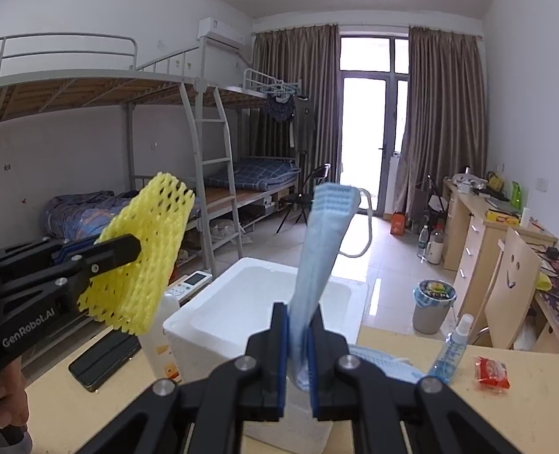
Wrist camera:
<question>Estimate, in the real 3D scene, the distance from the point at (x=98, y=204) to the point at (x=360, y=98). I need it in feet.</question>
<answer>11.0</answer>
<question>In the actual world, the point at (x=198, y=303) is how far from the point at (x=86, y=172) (feet)?</question>
<answer>7.8</answer>
<question>The point at (x=98, y=204) is how far from the camera (feet)?</question>
<answer>5.6</answer>
<question>i need the depth for the point at (x=198, y=303)
I need it in feet.</question>
<answer>0.9</answer>
<question>what depth is the point at (x=131, y=318) at
I need it in feet.</question>
<answer>0.5</answer>
<question>I wonder if the point at (x=360, y=98) is further away from the camera than the point at (x=516, y=160).</question>
<answer>yes</answer>
<question>Which of the point at (x=86, y=172) or the point at (x=211, y=22) is the shorter distance from the camera?</question>
<answer>point at (x=86, y=172)</answer>
<question>What is the true 3D distance from the point at (x=516, y=160) to the point at (x=131, y=318) (feet)?</question>
<answer>9.1</answer>
